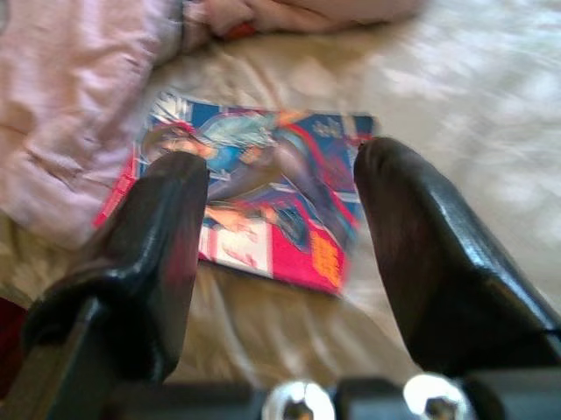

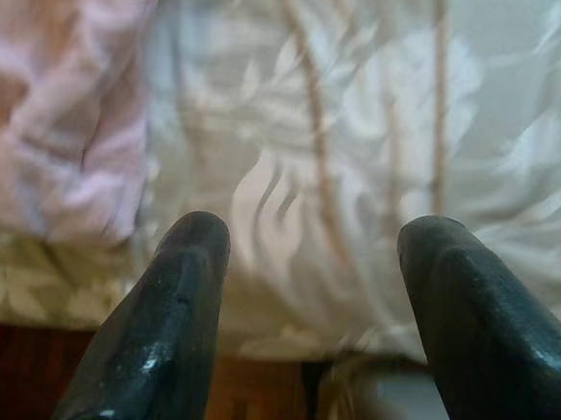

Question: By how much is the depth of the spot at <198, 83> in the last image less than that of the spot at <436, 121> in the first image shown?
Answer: 4.4 cm

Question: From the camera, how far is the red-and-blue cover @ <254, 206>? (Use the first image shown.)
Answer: ~28.0 cm

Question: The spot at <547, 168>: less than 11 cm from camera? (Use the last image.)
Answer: Nope

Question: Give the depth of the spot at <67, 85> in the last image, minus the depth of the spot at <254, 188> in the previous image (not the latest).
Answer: -7.5 cm

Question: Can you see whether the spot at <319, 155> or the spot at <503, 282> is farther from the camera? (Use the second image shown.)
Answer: The spot at <319, 155>

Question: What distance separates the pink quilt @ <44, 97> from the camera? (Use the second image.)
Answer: ~21.3 cm

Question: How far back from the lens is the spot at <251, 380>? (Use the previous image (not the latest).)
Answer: ~25.8 cm

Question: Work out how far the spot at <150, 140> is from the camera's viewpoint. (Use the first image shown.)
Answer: ~32.3 cm

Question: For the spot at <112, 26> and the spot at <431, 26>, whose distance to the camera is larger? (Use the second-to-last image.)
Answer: The spot at <431, 26>

